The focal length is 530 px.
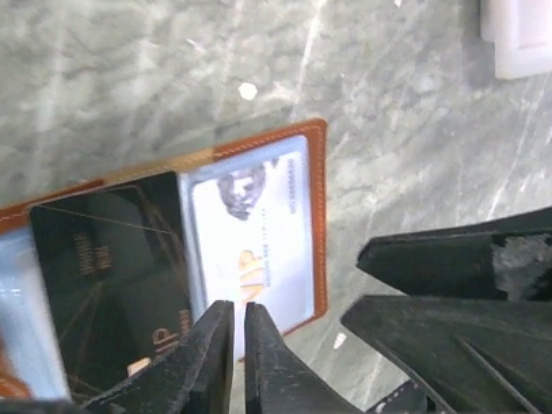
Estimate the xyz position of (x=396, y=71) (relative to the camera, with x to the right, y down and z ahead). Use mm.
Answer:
(61, -68, 276)

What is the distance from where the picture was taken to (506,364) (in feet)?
0.533

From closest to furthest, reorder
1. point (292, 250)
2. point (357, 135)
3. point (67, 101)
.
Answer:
point (67, 101) < point (292, 250) < point (357, 135)

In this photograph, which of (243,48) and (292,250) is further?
(292,250)

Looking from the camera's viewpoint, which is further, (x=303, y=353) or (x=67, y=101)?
(x=303, y=353)

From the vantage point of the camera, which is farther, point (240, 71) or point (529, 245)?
point (240, 71)

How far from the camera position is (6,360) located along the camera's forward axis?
0.168m

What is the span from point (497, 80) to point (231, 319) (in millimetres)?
286

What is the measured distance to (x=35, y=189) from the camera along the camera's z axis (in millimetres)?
170

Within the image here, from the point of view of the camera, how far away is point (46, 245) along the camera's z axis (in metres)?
0.162

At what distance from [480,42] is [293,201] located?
17.1 centimetres

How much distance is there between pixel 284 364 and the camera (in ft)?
0.309

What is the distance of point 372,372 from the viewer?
34.2 cm

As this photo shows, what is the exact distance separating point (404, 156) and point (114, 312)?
18.5 centimetres

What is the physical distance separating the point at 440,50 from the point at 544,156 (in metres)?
0.185

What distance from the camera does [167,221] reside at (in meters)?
0.189

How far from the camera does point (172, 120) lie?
198 mm

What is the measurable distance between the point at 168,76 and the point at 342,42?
9.1cm

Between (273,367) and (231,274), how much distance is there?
12.7cm

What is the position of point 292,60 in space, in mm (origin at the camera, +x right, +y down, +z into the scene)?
(7, -61, 228)

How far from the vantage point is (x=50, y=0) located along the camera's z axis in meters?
0.160

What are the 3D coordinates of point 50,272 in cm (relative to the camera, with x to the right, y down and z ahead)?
(-7.1, 2.1, 16.5)

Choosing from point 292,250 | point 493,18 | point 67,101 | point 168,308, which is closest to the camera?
point 67,101
